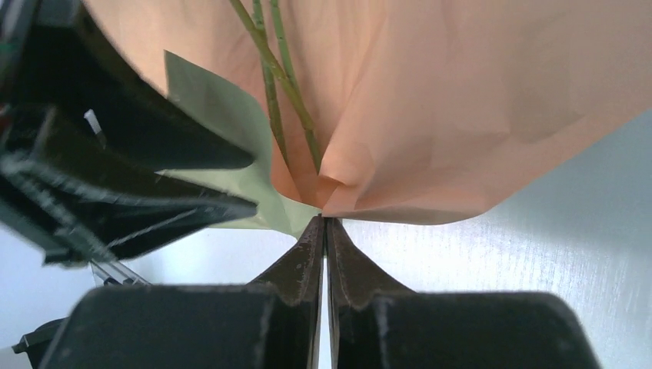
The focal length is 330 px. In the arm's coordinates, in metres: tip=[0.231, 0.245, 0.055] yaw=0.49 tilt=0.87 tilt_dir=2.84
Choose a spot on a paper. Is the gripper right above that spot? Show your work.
Paper: at (463, 91)
Where the gripper would land: (373, 198)
Offset right in the image: about 0.038 m
Offset up in the image: about 0.057 m
Image right, in the arm's axes = (cos(yaw), sin(yaw)) = (cos(0.49), sin(0.49)) = (0.882, 0.471)
Image up, in the arm's axes = (-sin(yaw), cos(yaw)) = (-0.471, 0.882)
Move = offset right * image right + offset up * image up = 0.038 * (0.882, 0.471) + 0.057 * (-0.471, 0.882) = (0.007, 0.068) m
Target = tip + move = (0.231, 0.245) + (0.007, 0.068) = (0.238, 0.313) m
Distance to move = sqrt(0.007^2 + 0.068^2) = 0.068 m
Lined up (within 0.02 m)? 0.068 >= 0.02, so no
